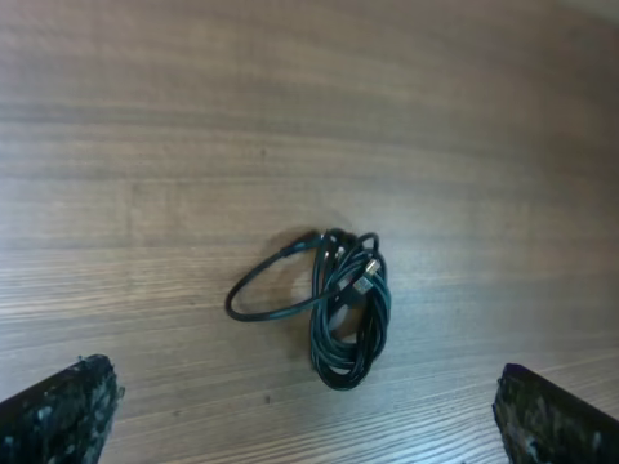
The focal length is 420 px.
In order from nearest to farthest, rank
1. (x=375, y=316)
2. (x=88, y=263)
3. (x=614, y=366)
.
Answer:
(x=88, y=263) < (x=375, y=316) < (x=614, y=366)

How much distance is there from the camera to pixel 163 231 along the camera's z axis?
34.1 centimetres

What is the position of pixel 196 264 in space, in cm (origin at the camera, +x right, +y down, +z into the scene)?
(-9.4, 2.7, 35.1)

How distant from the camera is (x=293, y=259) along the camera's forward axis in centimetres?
38.9

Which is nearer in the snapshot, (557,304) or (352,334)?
(352,334)

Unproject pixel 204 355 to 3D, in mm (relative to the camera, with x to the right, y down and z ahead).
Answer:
(-88, 103, 349)

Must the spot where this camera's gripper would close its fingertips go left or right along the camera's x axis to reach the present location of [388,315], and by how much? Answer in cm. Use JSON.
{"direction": "right", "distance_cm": 7.8}

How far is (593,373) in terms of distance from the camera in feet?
1.899

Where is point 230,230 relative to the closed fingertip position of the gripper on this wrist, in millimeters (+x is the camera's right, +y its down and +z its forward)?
(-69, -36, 270)

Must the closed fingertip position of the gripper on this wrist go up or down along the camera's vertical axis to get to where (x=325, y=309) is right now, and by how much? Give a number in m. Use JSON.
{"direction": "down", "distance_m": 0.036}

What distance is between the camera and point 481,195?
19.77 inches

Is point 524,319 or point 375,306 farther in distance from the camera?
point 524,319

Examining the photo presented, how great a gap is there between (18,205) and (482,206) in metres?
0.465

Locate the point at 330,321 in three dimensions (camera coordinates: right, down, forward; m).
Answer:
(0.020, 0.085, 0.398)

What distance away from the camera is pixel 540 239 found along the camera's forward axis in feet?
1.793

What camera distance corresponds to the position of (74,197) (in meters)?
0.314

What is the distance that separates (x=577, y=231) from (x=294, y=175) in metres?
0.436

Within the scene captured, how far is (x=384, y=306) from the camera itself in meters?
0.408

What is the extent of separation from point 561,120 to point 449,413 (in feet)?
1.399

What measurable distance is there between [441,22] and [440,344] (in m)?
0.374

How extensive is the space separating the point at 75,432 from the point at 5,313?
26.9 centimetres

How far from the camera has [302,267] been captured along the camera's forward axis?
0.393 meters

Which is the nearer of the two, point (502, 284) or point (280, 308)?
point (280, 308)

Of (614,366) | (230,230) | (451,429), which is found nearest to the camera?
(230,230)

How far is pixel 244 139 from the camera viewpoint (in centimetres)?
37.6

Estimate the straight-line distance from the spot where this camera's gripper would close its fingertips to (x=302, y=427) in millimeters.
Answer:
323

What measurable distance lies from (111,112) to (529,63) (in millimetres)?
523
